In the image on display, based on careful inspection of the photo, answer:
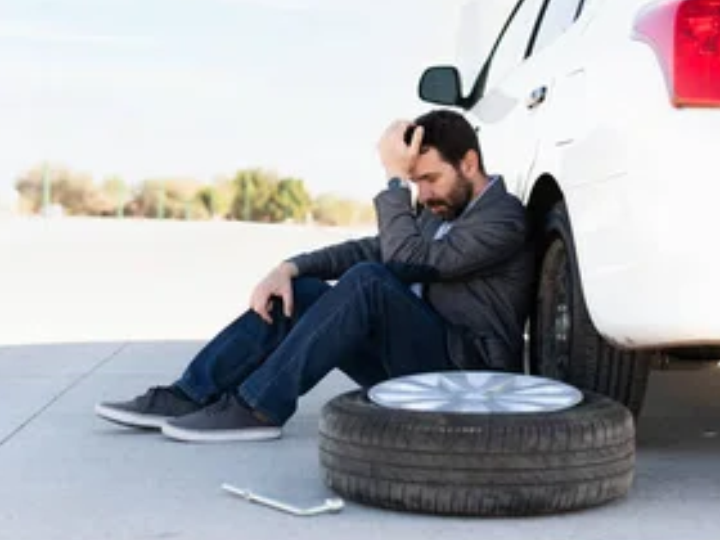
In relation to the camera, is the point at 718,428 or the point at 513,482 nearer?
the point at 513,482

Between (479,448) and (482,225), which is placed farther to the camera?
(482,225)

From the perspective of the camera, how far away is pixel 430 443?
4.56 m

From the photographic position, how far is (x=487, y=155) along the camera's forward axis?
23.1 ft

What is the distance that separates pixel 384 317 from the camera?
5755 millimetres

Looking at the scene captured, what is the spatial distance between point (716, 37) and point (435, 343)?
1674 mm

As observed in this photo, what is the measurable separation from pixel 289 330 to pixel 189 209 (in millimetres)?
52729

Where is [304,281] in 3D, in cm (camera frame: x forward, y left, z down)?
(612, 20, 4)

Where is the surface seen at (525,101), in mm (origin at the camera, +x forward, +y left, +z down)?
(6294, -616, -625)

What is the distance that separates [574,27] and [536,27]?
1.00 metres

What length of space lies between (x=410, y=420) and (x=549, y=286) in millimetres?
1424

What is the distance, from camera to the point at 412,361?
5.77 m

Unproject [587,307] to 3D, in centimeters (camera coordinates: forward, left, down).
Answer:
(524, -71, 12)

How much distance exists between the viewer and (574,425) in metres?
4.61

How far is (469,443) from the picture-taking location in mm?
4535

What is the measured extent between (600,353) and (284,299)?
1181mm

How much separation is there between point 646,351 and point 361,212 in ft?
174

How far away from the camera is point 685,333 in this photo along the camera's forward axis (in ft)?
15.2

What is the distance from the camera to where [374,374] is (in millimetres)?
5997

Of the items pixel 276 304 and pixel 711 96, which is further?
pixel 276 304

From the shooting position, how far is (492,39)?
25.2 ft
